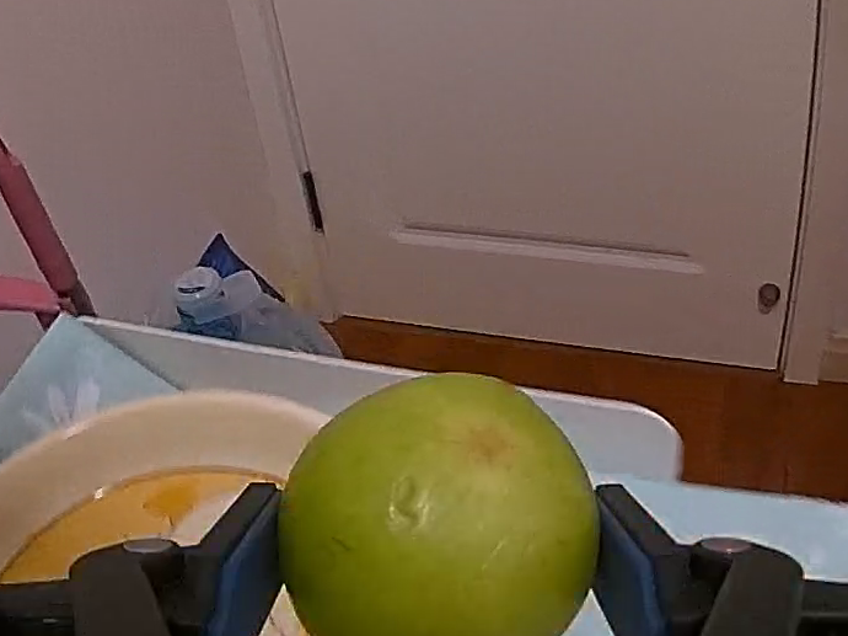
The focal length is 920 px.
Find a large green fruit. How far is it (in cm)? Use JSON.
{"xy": [440, 525], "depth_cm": 11.2}
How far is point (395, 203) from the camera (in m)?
1.46
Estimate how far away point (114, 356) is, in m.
0.40
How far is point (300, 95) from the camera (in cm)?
138.2
